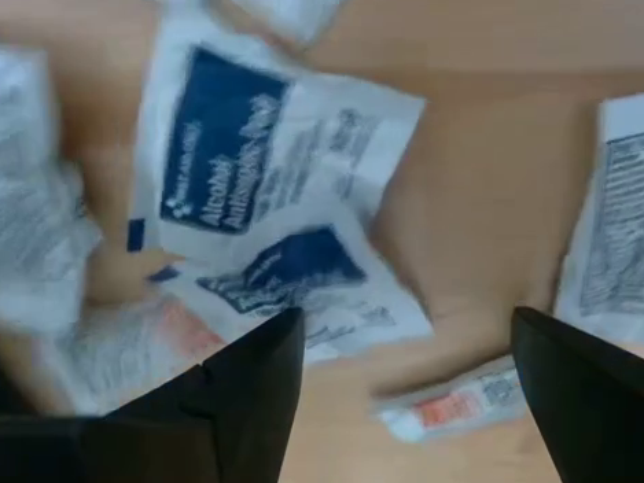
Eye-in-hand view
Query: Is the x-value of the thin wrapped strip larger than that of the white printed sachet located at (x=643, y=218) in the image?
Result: no
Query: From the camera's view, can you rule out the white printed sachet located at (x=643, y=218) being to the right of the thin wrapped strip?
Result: no
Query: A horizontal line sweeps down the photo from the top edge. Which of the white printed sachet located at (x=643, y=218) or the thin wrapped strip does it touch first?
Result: the white printed sachet
